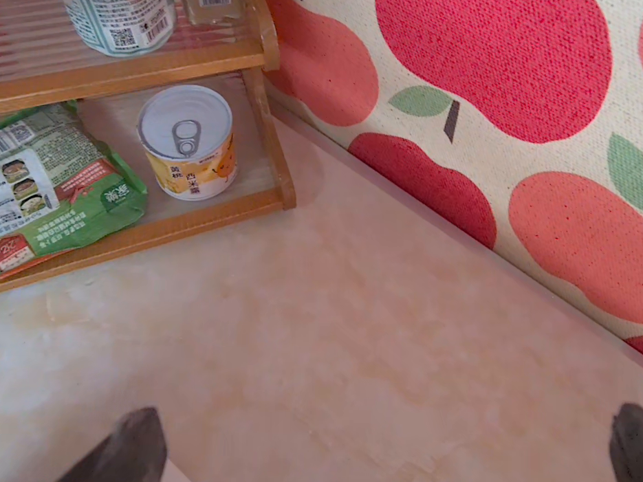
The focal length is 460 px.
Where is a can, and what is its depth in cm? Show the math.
Pixel: (184, 124)
Edges: (143, 146), (233, 139)
Apparent span = √((233 - 143)² + (146 - 139)²) = 90 px
Actual span ≈ 7.2 cm
Distance from the camera = focal length · actual span / apparent span = 460 · 7.2 / 90 = 36.8 cm
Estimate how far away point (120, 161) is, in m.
0.424
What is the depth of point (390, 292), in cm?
42.9
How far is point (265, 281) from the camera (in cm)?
41.5
